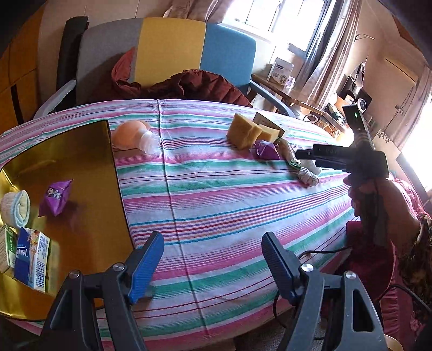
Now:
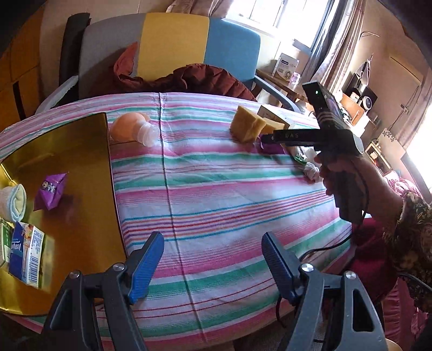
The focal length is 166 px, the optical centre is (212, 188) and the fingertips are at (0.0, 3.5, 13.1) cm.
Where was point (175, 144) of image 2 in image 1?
[175, 151]
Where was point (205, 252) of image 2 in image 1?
[207, 254]
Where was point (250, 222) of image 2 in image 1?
[248, 225]
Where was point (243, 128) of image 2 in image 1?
[240, 135]
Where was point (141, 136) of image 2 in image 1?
[142, 144]
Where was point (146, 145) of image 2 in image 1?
[148, 152]
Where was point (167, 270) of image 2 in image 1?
[172, 271]
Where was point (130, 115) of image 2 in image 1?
[131, 123]
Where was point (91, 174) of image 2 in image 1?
[95, 181]
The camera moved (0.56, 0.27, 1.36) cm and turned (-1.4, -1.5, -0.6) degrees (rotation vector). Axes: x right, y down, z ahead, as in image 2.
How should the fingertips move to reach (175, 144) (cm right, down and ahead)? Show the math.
Match in image 1: (175, 151)
Lens distortion: small
With the camera's turn undone = (175, 151) rotated by (1.4, 1.5, 0.6) degrees = (180, 147)
Shift in x = 180 - 175 = 5 px, too small to triangulate
Depth: about 27.4 cm
Right of the camera: about -6.3 cm
Down from the camera: about -7.6 cm
From the fingertips = (right, down, depth) - fingertips = (-6.3, -7.6, 27.4) - (0.0, 3.5, 13.1) = (-6.3, -11.1, 14.3) cm
If I closed now, would that point be between the fingertips? no
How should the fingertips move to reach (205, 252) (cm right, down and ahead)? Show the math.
Match in image 1: (207, 254)
Lens distortion: small
With the camera's turn undone = (207, 254) rotated by (1.4, 1.5, 0.6) degrees = (211, 249)
Shift in x = 211 - 205 = 6 px, too small to triangulate
Depth: about 17.0 cm
Right of the camera: about -0.7 cm
Down from the camera: about 6.9 cm
From the fingertips = (right, down, depth) - fingertips = (-0.7, 6.9, 17.0) - (0.0, 3.5, 13.1) = (-0.7, 3.4, 3.9) cm
If I closed now, would that point be between the fingertips? no
